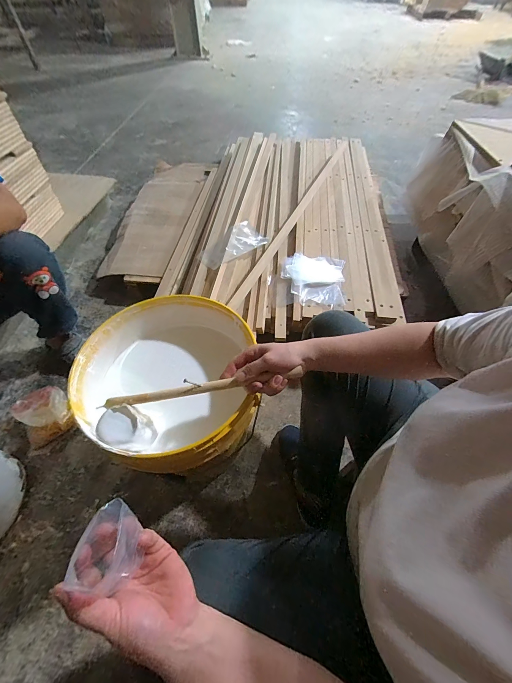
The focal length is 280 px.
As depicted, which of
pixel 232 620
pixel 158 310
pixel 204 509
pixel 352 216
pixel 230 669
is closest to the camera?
pixel 230 669

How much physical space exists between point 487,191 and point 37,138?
2.59 m

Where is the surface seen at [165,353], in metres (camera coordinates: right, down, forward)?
(-0.194, 0.025, 0.598)

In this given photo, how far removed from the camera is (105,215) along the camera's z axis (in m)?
1.37

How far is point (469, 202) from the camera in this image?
36.01 inches

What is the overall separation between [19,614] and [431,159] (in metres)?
1.76

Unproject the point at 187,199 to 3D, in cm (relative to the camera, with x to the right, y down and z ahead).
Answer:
(-31.7, -65.5, 128.5)

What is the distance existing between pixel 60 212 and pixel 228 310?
99.1 centimetres

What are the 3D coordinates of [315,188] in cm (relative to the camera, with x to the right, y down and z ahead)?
(22.8, -58.5, 106.5)

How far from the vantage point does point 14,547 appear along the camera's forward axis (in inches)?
24.66

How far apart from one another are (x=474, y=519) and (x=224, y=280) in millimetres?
711

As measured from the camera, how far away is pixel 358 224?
3.208 ft

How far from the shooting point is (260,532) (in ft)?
2.08

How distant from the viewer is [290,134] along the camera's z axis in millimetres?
1992

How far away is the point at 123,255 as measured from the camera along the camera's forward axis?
1.08 meters

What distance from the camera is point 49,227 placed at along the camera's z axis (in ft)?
3.38

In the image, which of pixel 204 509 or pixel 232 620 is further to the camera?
pixel 204 509

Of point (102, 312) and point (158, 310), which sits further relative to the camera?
point (102, 312)

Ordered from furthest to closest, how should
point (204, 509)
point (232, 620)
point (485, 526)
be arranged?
point (204, 509), point (232, 620), point (485, 526)

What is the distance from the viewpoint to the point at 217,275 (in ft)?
2.65

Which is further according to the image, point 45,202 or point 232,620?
point 45,202

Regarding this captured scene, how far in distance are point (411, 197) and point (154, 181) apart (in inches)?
47.91

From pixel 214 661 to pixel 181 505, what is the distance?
48.1 centimetres
